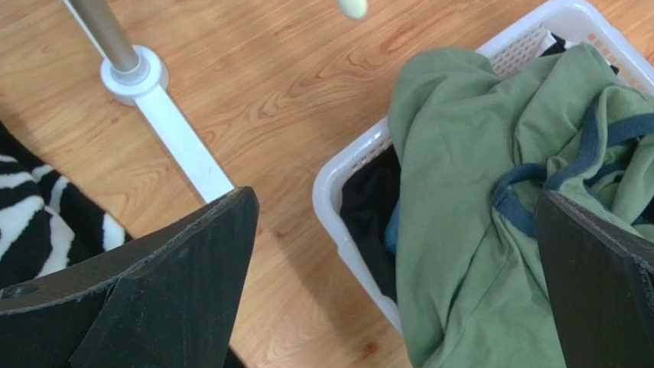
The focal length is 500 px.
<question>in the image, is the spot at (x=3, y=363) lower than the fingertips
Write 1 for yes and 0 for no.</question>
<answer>1</answer>
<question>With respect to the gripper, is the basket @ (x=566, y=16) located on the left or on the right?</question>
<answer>right</answer>
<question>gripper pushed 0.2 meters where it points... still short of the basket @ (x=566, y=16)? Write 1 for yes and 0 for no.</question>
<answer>1</answer>
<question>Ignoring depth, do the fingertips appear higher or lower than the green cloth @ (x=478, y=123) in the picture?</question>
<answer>lower</answer>
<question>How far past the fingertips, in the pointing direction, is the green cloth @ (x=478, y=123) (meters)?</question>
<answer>0.192 meters</answer>
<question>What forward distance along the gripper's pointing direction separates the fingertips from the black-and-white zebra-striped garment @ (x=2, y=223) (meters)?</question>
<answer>0.102 meters</answer>
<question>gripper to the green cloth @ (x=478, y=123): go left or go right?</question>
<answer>right</answer>
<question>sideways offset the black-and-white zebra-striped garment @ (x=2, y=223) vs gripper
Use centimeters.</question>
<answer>left by 29.2 centimeters</answer>
